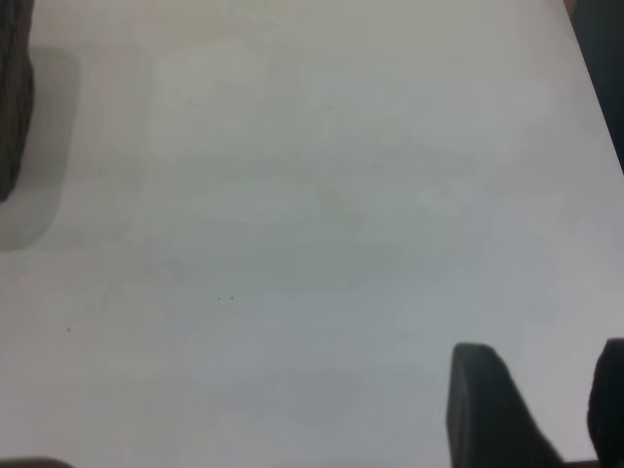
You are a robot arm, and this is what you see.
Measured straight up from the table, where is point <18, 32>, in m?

0.097 m.

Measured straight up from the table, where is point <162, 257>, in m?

0.000 m.

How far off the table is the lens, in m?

0.424 m.

